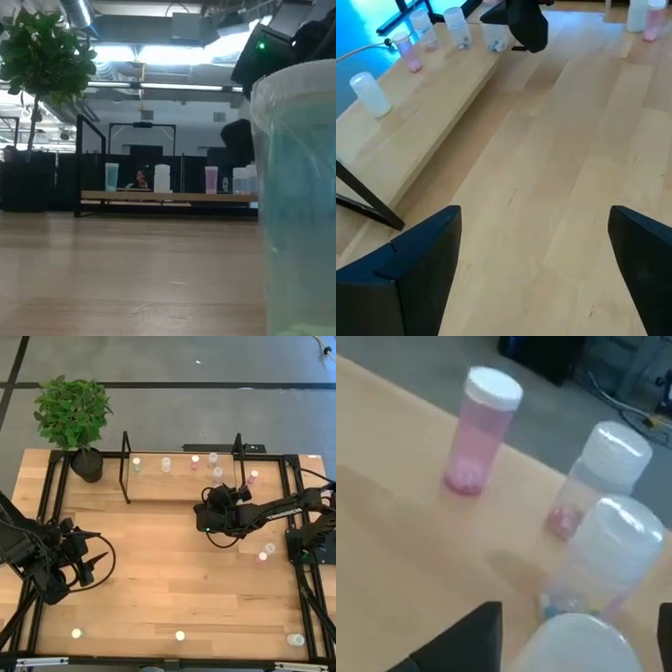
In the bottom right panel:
Input: Let's figure out how wide the pink bottle seen at (480,427) is. Answer in cm.
Output: 2.4 centimeters
Input: What is the true length of the pink bottle seen at (480,427), not its size in pixels?
[A] 12.1 centimeters [B] 6.5 centimeters
Output: [B] 6.5 centimeters
Input: Let me know the depth of the pink bottle seen at (480,427).
[A] 21.8 centimeters [B] 39.6 centimeters
Output: [A] 21.8 centimeters
